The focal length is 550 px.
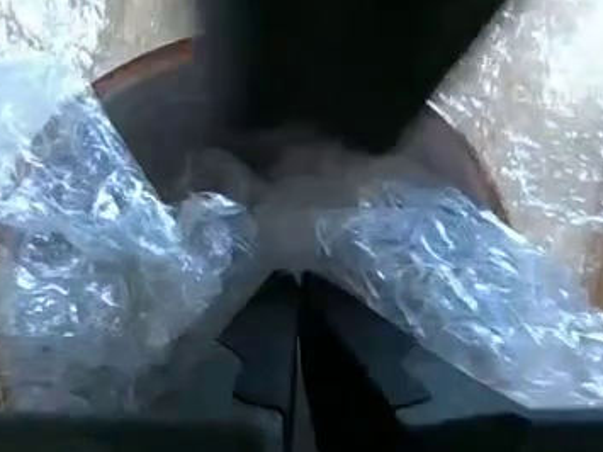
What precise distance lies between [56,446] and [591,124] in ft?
0.687

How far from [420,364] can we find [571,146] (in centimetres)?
15.7

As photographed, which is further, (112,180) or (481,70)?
(481,70)

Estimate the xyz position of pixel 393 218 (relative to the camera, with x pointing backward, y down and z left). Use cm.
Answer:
(-10.7, -0.2, -1.7)

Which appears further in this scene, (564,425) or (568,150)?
(568,150)

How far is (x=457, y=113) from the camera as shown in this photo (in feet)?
0.618

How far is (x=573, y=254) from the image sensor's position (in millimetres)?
194

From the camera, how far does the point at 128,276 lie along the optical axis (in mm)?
106

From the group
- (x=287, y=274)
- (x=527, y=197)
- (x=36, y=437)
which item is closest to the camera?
(x=36, y=437)

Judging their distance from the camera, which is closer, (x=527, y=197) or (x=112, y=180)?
(x=112, y=180)

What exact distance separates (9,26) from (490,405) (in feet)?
0.547

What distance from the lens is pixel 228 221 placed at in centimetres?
10.6

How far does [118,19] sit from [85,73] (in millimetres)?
20

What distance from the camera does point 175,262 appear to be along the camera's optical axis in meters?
0.105

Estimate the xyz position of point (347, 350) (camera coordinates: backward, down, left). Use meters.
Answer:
(-0.073, 0.016, -0.006)

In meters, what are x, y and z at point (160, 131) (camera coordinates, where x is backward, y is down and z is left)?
(-0.114, -0.020, 0.030)

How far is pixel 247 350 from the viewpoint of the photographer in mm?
71

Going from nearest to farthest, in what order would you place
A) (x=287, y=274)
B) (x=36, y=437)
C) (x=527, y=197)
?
(x=36, y=437) < (x=287, y=274) < (x=527, y=197)

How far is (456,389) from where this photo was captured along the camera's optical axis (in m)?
0.064

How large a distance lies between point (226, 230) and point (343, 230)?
0.022 meters

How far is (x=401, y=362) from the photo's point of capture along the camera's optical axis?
0.070 meters

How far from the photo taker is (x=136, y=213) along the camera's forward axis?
0.107 metres
